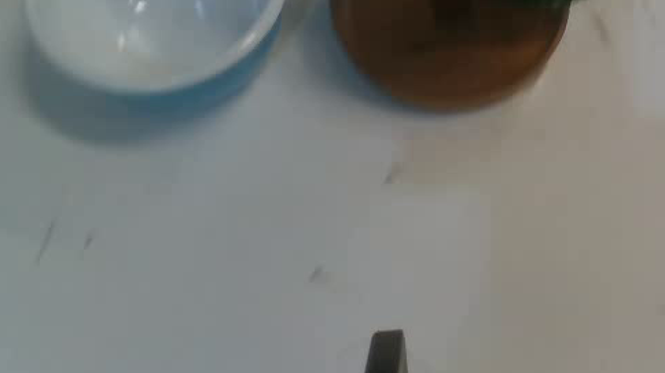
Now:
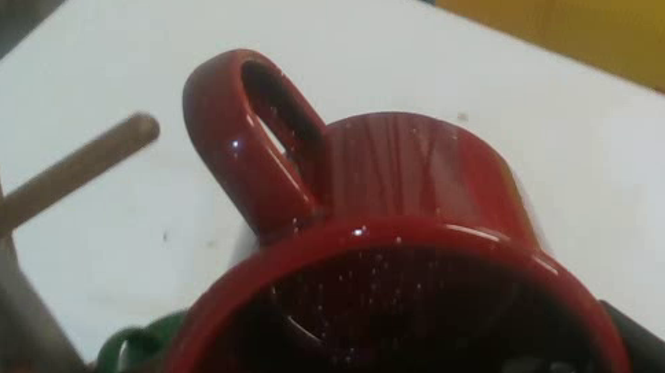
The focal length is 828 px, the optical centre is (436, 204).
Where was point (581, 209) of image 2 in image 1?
out of view
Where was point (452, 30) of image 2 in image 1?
out of view
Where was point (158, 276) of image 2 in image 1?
out of view
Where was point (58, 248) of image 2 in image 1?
out of view
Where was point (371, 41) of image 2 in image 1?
out of view
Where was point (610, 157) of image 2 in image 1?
out of view
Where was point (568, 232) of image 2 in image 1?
out of view
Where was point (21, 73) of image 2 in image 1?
out of view
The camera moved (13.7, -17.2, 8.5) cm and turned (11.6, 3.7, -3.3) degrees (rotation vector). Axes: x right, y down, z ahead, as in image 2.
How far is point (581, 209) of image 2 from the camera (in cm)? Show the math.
In image 1: out of view, so can't triangulate
Depth by eye ≈ 59.6 cm
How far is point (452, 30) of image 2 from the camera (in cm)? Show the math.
In image 1: out of view, so can't triangulate
Depth by eye ≈ 69.4 cm
